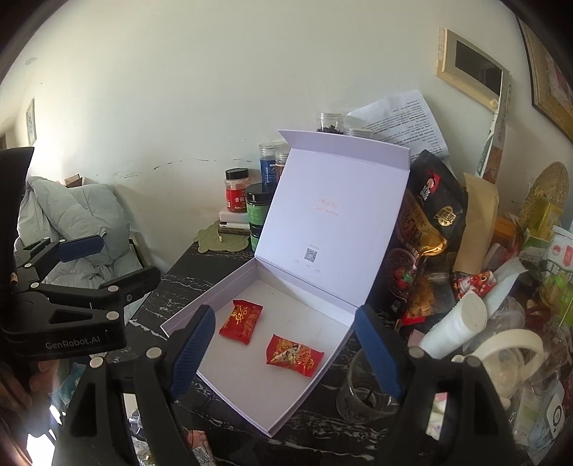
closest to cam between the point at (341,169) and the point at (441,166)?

The point at (441,166).

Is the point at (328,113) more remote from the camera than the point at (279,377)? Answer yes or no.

yes

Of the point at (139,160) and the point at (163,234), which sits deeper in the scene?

The point at (163,234) is deeper.

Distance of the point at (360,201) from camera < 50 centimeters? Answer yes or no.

yes

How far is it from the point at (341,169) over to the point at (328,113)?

14.6 centimeters

